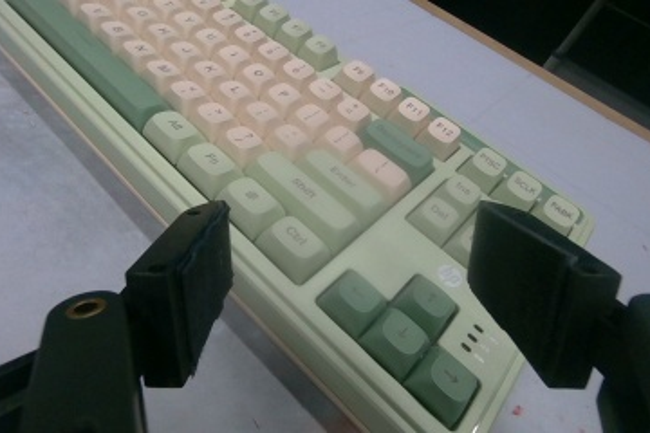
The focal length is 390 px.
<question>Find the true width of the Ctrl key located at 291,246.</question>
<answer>22 mm</answer>
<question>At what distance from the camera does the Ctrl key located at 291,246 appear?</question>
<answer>137 mm</answer>
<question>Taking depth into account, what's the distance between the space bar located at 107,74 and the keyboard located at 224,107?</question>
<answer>51 mm</answer>
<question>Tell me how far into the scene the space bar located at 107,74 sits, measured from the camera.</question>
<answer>170 mm</answer>
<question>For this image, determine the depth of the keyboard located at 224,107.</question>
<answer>180 mm</answer>
